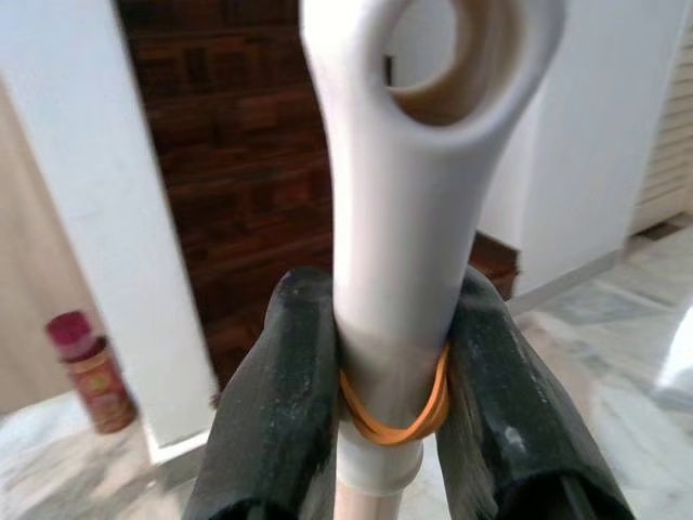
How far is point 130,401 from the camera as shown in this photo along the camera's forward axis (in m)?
1.056

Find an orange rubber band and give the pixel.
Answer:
(394, 436)

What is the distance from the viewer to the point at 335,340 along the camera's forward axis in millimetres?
69

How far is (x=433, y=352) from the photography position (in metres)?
0.073

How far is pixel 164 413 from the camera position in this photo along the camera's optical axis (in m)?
0.852

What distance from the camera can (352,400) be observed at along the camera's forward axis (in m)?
0.074

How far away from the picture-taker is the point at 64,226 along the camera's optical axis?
2.113 ft

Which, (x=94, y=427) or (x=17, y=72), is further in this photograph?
(x=94, y=427)

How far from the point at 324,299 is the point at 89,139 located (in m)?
0.661

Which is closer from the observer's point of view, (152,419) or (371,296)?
(371,296)

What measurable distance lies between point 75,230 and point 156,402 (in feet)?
1.206

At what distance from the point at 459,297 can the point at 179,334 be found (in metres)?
0.817

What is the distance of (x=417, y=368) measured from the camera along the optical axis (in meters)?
0.074

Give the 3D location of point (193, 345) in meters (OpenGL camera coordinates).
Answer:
(-0.297, -0.161, -0.829)

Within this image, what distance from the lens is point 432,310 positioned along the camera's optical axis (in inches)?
2.67

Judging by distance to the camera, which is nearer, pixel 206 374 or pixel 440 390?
pixel 440 390

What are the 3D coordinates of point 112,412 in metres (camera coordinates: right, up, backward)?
(-0.554, -0.355, -1.018)
